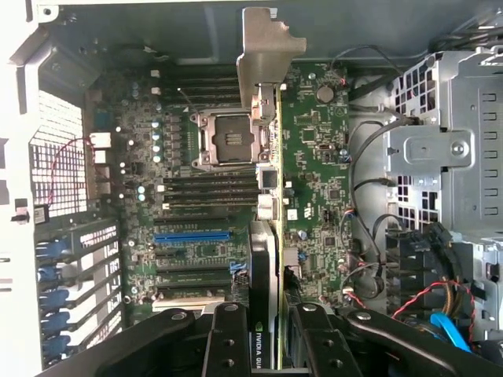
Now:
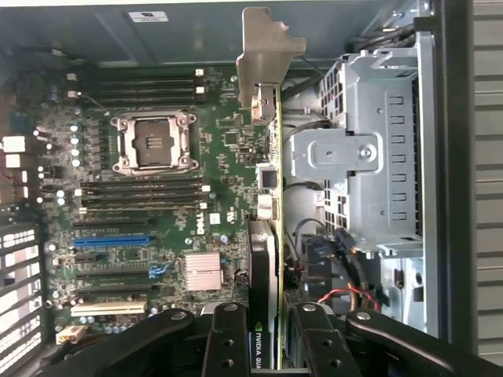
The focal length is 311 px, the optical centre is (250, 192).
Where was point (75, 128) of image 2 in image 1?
[156, 124]
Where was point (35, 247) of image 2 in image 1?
[115, 243]
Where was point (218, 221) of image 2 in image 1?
[295, 217]
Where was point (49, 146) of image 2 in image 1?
[131, 142]
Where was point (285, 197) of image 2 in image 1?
[359, 194]
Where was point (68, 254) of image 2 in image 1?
[147, 249]
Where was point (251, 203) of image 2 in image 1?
[328, 199]
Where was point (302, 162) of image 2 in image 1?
[398, 158]
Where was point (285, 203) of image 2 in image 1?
[359, 199]
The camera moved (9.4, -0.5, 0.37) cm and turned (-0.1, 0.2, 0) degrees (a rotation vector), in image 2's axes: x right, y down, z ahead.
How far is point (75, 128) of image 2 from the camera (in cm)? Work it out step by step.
In image 1: (156, 124)
Lens distortion: small
Without the rotation = (156, 124) rotated by (0.1, -0.2, 0) degrees = (155, 123)
Disparity in x = 155 - 75 = 80 px
Pixels from centre = 155 - 250 = -95 px
Depth = (focal length * move right - pixels from centre * move ahead) / disparity = (311 * 9.4 - (-95) * 0.37) / 80 = (2923.4 - (-35.15)) / 80 = 2958.55 / 80 = 37.0 cm
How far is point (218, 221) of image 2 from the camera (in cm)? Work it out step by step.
In image 1: (295, 217)
Lens distortion: small
Without the rotation = (295, 217) rotated by (0.1, -0.2, 0) degrees = (294, 216)
Disparity in x = 294 - 218 = 76 px
Pixels from centre = 294 - 250 = 44 px
Depth = (focal length * move right - pixels from centre * move ahead) / disparity = (311 * 9.4 - 44 * 0.37) / 76 = (2923.4 - 16.28) / 76 = 2907.12 / 76 = 38.3 cm
